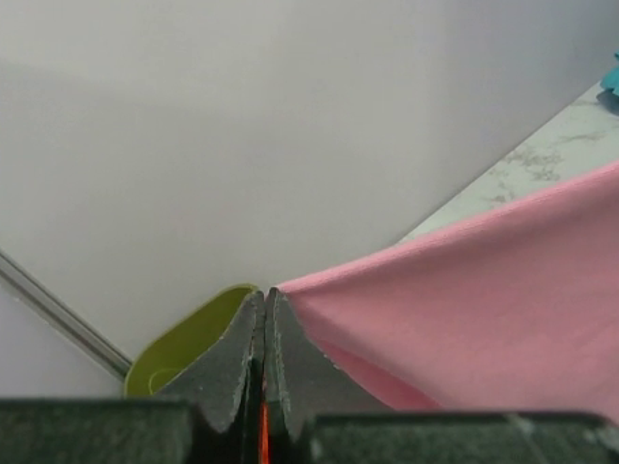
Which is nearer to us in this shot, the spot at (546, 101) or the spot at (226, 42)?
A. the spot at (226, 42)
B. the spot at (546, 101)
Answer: A
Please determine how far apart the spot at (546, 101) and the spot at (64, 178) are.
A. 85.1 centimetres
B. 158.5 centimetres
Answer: A
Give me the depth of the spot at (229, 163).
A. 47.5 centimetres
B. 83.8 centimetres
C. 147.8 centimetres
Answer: B
